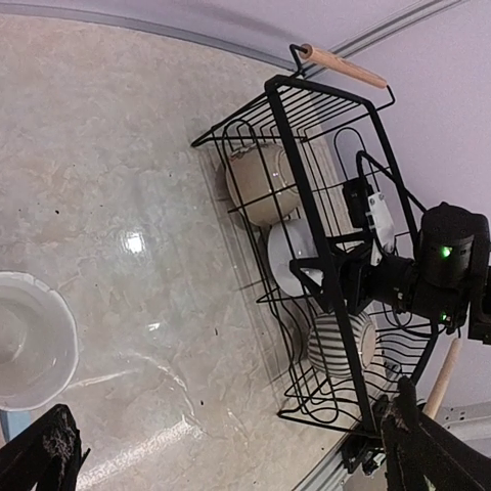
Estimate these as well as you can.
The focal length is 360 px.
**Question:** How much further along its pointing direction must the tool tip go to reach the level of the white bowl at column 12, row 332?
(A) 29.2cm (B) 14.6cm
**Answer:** B

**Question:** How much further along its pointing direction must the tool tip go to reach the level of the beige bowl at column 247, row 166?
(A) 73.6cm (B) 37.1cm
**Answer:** B

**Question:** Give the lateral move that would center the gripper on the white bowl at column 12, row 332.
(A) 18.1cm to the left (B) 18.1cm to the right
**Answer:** A

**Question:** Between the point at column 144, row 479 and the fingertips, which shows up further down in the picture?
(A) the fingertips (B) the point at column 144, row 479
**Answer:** B

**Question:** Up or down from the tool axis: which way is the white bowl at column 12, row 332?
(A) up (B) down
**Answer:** B

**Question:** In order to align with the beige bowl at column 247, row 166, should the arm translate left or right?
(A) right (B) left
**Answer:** A

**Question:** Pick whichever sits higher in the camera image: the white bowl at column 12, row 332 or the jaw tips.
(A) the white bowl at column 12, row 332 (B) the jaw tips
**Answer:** A

